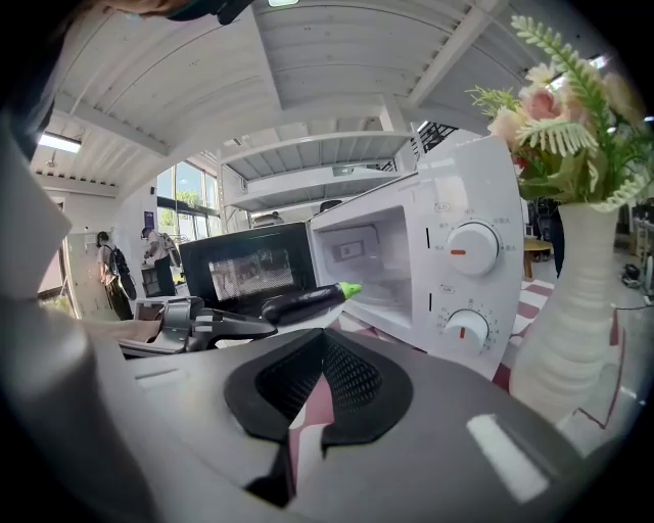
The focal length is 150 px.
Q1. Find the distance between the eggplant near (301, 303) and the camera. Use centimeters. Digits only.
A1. 22

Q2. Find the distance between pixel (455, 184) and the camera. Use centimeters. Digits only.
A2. 9

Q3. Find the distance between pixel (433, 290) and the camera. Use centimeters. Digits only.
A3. 13

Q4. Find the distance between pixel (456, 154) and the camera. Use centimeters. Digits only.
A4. 9

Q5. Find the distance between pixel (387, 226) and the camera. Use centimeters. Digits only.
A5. 49

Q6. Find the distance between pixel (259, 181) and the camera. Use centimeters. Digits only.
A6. 177

